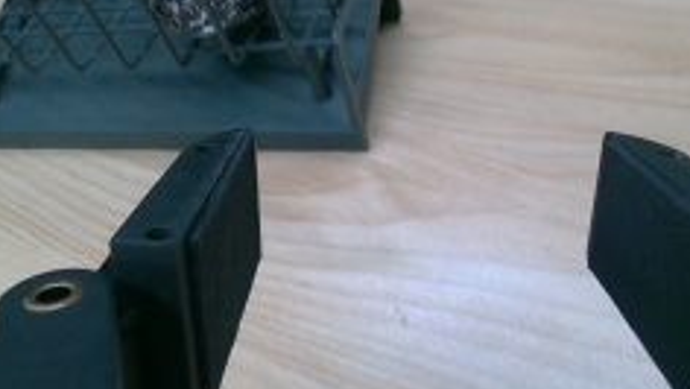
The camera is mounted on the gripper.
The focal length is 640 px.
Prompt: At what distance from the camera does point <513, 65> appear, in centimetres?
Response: About 28.3 centimetres

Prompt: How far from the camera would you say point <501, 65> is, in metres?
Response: About 0.285 metres

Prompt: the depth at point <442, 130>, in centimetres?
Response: About 26.9 centimetres

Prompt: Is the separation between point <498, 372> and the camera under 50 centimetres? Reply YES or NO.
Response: YES

